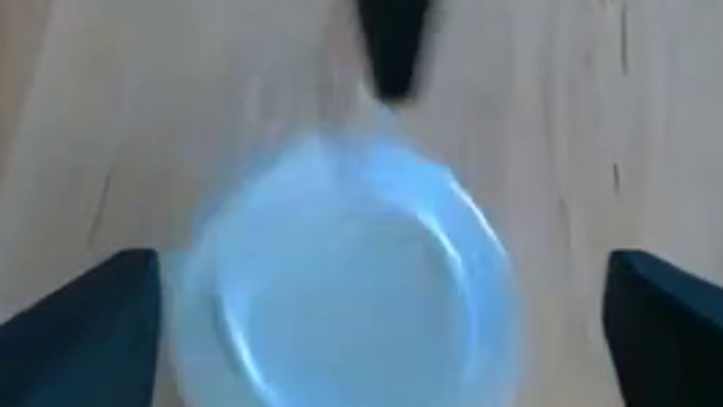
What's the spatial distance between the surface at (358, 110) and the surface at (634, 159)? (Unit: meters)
approx. 0.077 m
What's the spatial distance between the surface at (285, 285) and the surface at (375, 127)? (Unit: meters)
approx. 0.125 m
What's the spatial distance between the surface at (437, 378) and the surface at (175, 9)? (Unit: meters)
approx. 0.158 m
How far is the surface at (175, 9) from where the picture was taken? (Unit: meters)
approx. 0.244 m
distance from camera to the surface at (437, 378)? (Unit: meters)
approx. 0.121 m
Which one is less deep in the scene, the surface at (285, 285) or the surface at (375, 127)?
the surface at (285, 285)
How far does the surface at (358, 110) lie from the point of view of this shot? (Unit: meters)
approx. 0.241 m
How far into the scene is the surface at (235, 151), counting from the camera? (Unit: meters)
approx. 0.233 m
